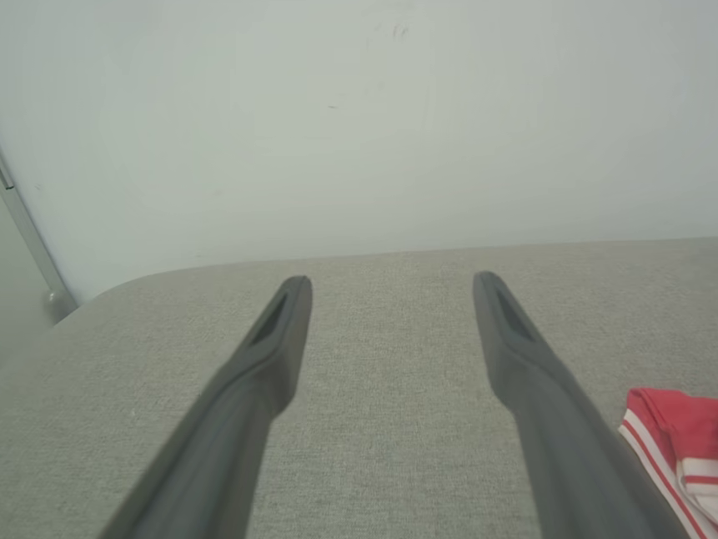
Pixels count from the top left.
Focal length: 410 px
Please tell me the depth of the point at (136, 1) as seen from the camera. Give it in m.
The camera is 0.570m from the point at (136, 1).
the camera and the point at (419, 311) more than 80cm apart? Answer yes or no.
no
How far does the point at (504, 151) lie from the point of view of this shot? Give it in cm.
Approximately 58.8cm.
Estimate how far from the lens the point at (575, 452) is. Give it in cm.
I'd estimate 5.7cm.
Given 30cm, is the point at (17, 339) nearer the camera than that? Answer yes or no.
no
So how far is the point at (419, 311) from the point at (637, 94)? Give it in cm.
Close to 47.6cm.
